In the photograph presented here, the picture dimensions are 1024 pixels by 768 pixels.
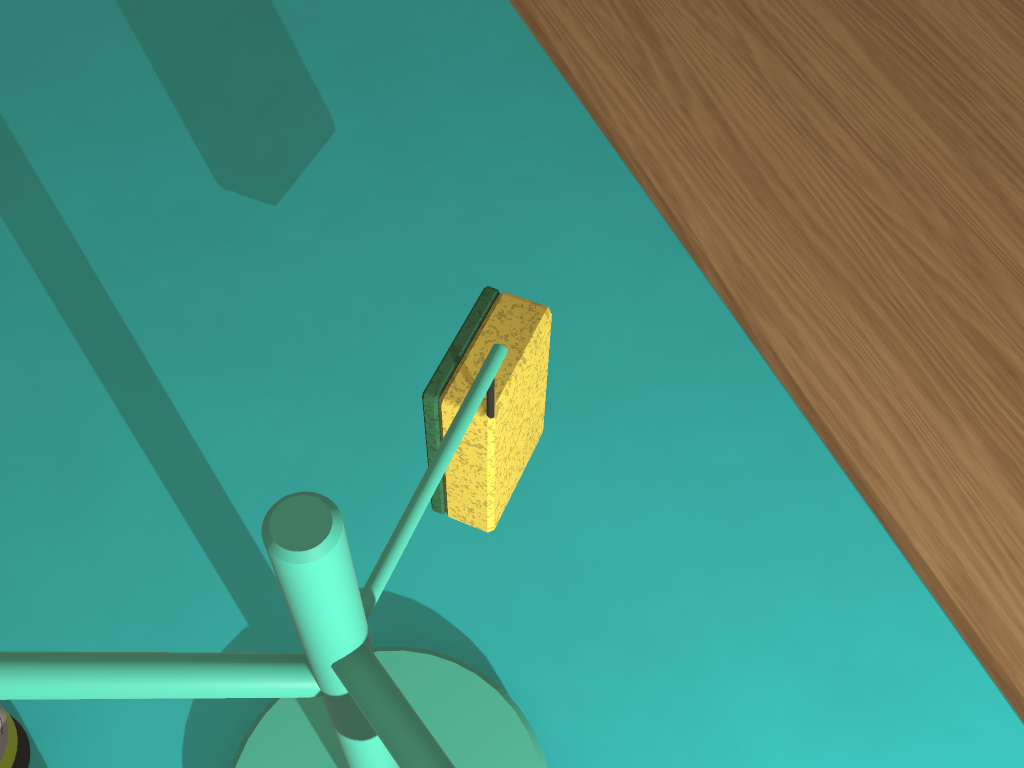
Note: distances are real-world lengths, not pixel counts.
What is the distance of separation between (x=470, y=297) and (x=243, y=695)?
13.06 inches

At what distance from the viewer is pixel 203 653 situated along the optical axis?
315mm

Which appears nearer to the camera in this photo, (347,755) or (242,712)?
(347,755)

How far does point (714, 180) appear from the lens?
59.54 inches

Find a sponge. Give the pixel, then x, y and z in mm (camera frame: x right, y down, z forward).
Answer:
[516, 406], at (2, 8, 412)

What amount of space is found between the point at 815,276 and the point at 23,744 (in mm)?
1156

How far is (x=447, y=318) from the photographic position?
60.5 centimetres

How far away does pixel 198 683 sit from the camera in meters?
0.309

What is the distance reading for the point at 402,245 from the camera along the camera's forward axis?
0.634 m

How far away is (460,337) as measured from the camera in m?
0.404

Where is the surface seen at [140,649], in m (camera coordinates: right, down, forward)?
(-0.165, 0.118, 0.498)

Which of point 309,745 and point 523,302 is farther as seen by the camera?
point 309,745

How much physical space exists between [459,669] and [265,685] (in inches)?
6.94

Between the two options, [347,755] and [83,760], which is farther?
[83,760]

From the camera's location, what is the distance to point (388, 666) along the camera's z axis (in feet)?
1.578

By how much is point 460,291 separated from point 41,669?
1.168ft

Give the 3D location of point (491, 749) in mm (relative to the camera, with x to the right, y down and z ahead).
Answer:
(-8, 150, 462)

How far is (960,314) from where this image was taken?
1389 millimetres
